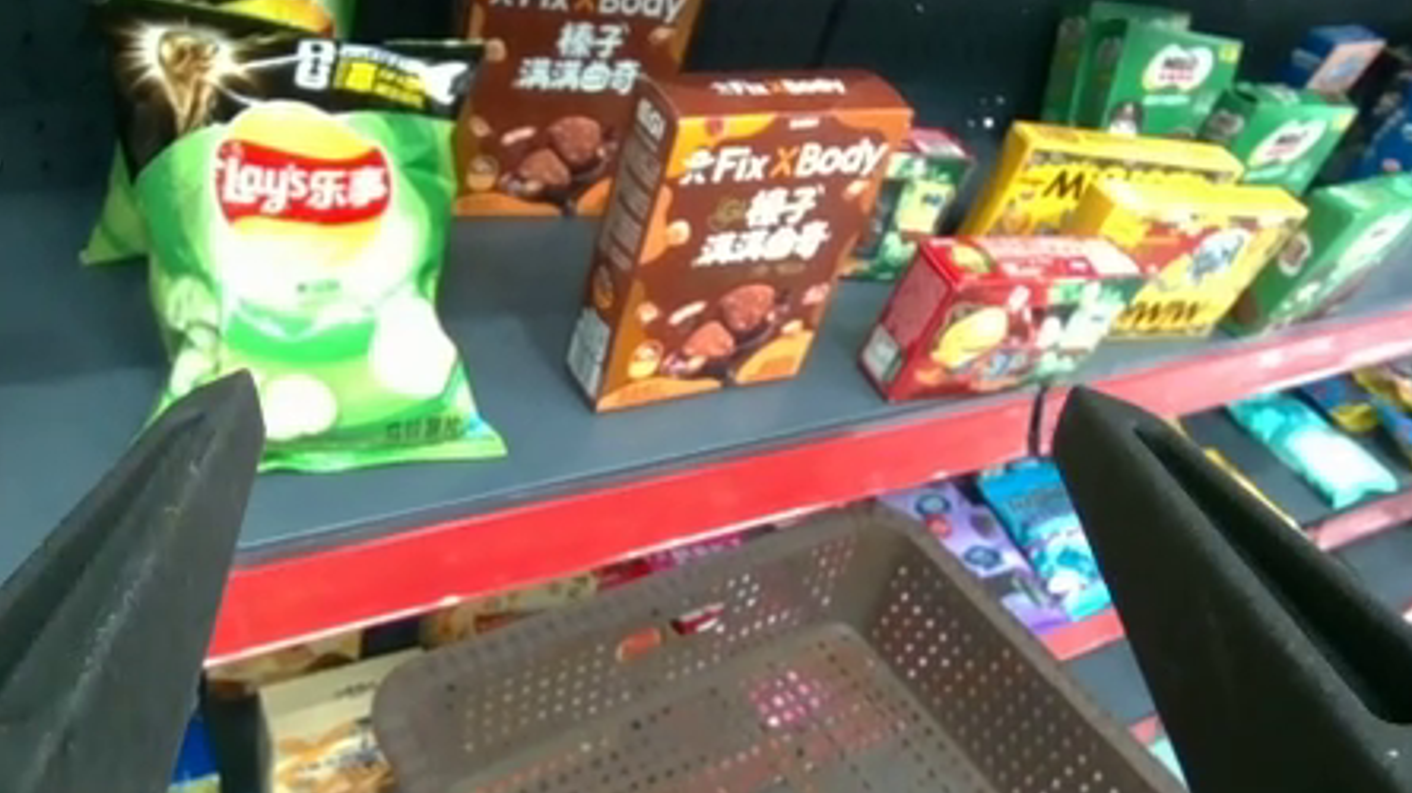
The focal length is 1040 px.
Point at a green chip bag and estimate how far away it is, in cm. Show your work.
Position in the image: (290, 128)
Edges: (287, 35), (312, 472)
Span in pixels = sqrt((312 - 287)**2 + (472 - 35)**2) = 438 px
True span ~ 19.4 cm
Distance from the camera = focal length * true span / span in pixels = 1040 * 19.4 / 438 = 46.1 cm
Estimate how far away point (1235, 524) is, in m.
0.105
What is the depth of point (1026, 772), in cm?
58.9
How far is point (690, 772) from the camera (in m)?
0.586
